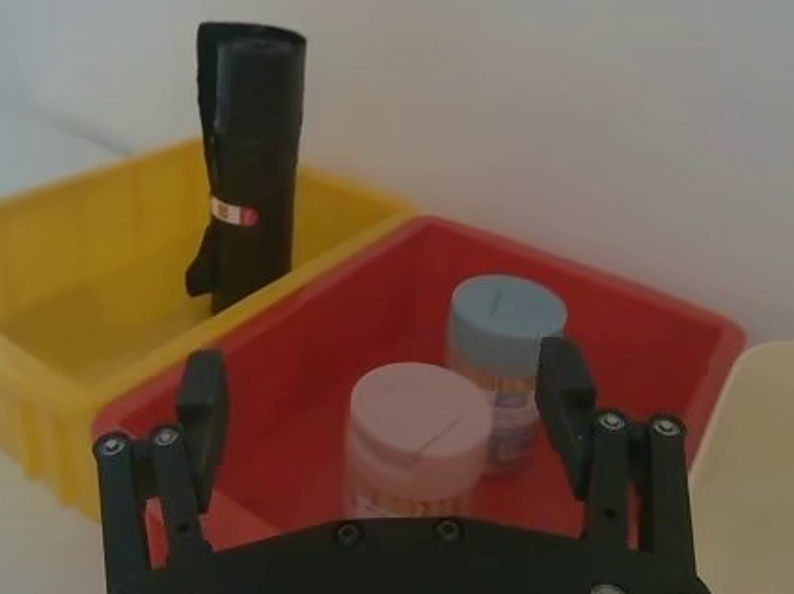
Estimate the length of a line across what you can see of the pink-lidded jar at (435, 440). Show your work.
True span ~ 4.6 cm
Endpoints: (347, 440), (487, 440)
Apparent span = 487 - 347 = 140 px
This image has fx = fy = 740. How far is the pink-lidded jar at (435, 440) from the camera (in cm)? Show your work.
Distance from the camera = focal length * true span / apparent span = 740 * 4.6 / 140 = 24.3 cm
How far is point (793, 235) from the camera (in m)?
0.35
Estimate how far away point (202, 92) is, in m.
0.37
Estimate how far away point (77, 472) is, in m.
0.28
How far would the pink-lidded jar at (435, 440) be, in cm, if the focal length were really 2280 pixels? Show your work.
Distance from the camera = focal length * true span / apparent span = 2280 * 4.6 / 140 = 74.9 cm
